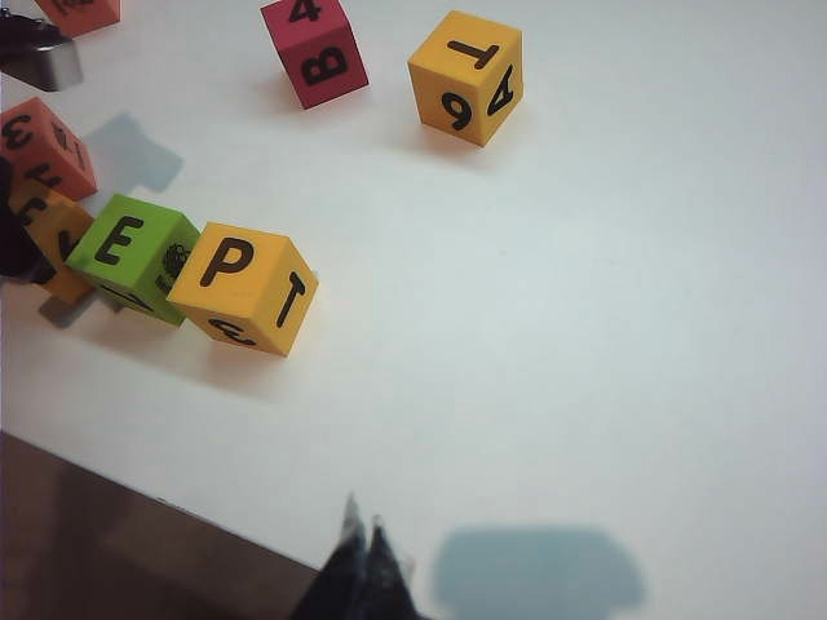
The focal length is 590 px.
Distance from the claw tips to the green cube is estimated at 11.2 in.
